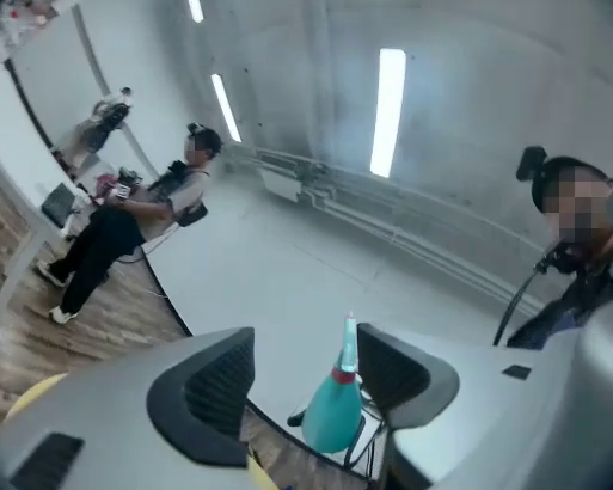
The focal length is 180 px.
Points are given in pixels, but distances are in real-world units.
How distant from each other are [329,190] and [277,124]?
180.4cm

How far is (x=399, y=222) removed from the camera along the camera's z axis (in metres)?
3.047

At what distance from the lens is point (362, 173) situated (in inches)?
92.95

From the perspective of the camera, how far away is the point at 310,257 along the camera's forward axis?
3.146 m

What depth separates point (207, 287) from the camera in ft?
9.978

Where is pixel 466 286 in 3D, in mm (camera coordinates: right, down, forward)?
(2678, 729, 2427)

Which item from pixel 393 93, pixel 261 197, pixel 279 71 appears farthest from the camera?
pixel 261 197

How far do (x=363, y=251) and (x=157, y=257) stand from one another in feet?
15.159

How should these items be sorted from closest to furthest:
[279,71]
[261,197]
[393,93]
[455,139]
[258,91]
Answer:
[393,93] < [455,139] < [279,71] < [258,91] < [261,197]

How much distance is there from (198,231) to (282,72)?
3.713 metres

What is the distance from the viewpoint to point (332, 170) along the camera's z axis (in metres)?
3.315

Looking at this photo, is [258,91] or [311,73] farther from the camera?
[258,91]

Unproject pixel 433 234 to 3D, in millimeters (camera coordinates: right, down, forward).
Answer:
(2241, -157, 2813)

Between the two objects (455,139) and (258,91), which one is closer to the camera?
(455,139)

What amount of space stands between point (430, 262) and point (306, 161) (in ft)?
9.015

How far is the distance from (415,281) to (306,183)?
8.402 ft

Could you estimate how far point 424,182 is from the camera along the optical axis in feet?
8.406

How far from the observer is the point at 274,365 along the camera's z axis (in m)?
2.271

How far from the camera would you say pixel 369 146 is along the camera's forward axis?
258.1 centimetres

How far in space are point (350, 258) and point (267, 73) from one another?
366.6 cm

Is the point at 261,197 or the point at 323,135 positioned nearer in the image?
the point at 323,135

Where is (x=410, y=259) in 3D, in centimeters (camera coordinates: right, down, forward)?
(178.1, 27.2, 285.4)

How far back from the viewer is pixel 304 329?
8.216 feet
